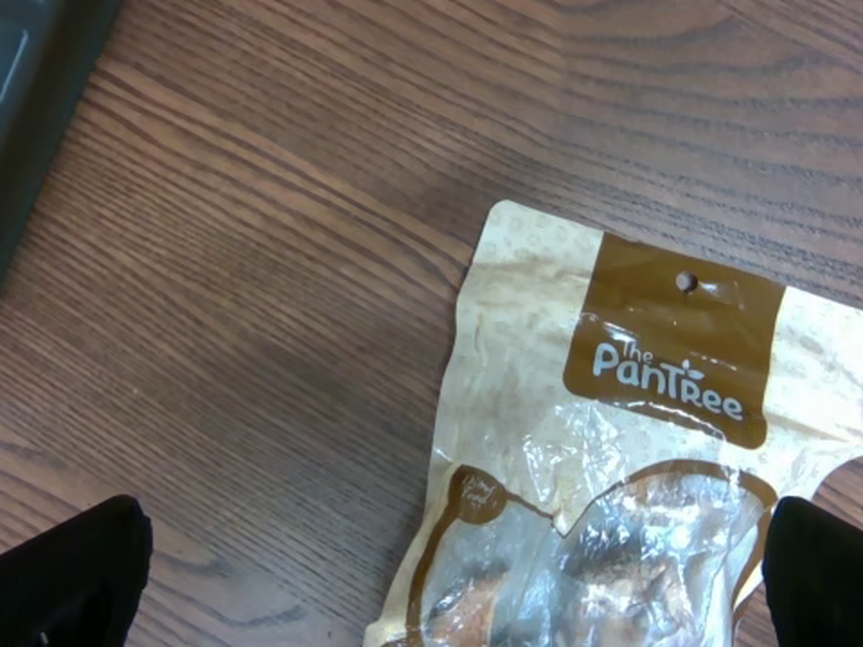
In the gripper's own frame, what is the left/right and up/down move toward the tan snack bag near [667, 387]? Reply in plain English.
Go 7.5 centimetres right and 3.4 centimetres down.
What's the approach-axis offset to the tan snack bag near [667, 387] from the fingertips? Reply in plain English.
9.8 centimetres.
